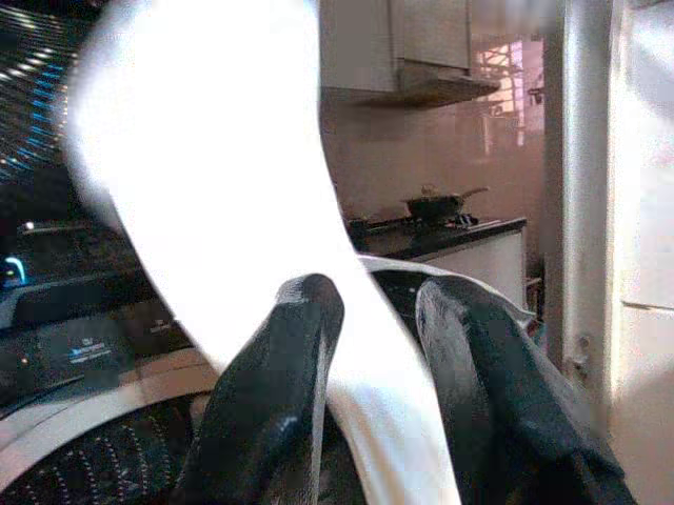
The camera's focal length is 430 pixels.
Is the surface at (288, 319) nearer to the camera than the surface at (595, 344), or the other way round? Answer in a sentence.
Looking at the surface at (595, 344) and the surface at (288, 319), what sits nearer the lens is the surface at (288, 319).

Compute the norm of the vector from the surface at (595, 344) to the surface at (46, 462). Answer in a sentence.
A straight line from the surface at (595, 344) to the surface at (46, 462) would be 25.3 in long.

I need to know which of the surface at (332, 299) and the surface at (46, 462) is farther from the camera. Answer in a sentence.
Between the surface at (332, 299) and the surface at (46, 462), the greater distance from the camera belongs to the surface at (46, 462).

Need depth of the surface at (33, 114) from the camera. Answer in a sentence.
In camera coordinates, the surface at (33, 114) has a depth of 18.0 in.

